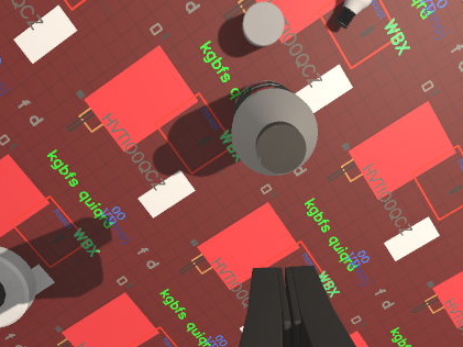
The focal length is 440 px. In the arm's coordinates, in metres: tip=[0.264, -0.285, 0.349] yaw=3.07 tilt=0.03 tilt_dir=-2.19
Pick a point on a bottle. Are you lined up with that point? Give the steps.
Bottle: at (277, 136)
Going straight down, the gripper lands at: (257, 146)
Error right in the image ~ 0.008 m
Error up in the image ~ 0.042 m
Image right, in the arm's axes = (cos(yaw), sin(yaw)) = (cos(3.07), sin(3.07)) = (-0.997, 0.072)
Image up, in the arm's axes = (-sin(yaw), cos(yaw)) = (-0.072, -0.997)
Move = error right * image right + error up * image up = 0.008 * (-0.997, 0.072) + 0.042 * (-0.072, -0.997) = (-0.011, -0.041) m
New position = tip + move = (0.264, -0.285) + (-0.011, -0.041) = (0.253, -0.326) m
Length of the move = sqrt((-0.011)**2 + (-0.041)**2) = 0.042 m
Lined up (within 0.02 m)? 0.042 >= 0.02, so no
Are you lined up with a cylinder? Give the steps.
Cylinder: at (263, 24)
Going straight down, the gripper lands at: (257, 146)
Error right in the image ~ 0.008 m
Error up in the image ~ 0.112 m
Image right, in the arm's axes = (cos(yaw), sin(yaw)) = (cos(3.07), sin(3.07)) = (-0.997, 0.072)
Image up, in the arm's axes = (-sin(yaw), cos(yaw)) = (-0.072, -0.997)
Move = error right * image right + error up * image up = 0.008 * (-0.997, 0.072) + 0.112 * (-0.072, -0.997) = (-0.016, -0.111) m
New position = tip + move = (0.264, -0.285) + (-0.016, -0.111) = (0.248, -0.396) m
Length of the move = sqrt((-0.016)**2 + (-0.111)**2) = 0.112 m
Lined up (within 0.02 m)? 0.112 >= 0.02, so no
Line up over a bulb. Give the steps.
Bulb: at (354, 2)
Going straight down, the gripper lands at: (257, 146)
Error right in the image ~ 0.090 m
Error up in the image ~ 0.129 m
Image right, in the arm's axes = (cos(yaw), sin(yaw)) = (cos(3.07), sin(3.07)) = (-0.997, 0.072)
Image up, in the arm's axes = (-sin(yaw), cos(yaw)) = (-0.072, -0.997)
Move = error right * image right + error up * image up = 0.090 * (-0.997, 0.072) + 0.129 * (-0.072, -0.997) = (-0.099, -0.122) m
New position = tip + move = (0.264, -0.285) + (-0.099, -0.122) = (0.165, -0.407) m
Length of the move = sqrt((-0.099)**2 + (-0.122)**2) = 0.157 m
Lined up before moving (within 0.02 m)? 0.157 >= 0.02, so no
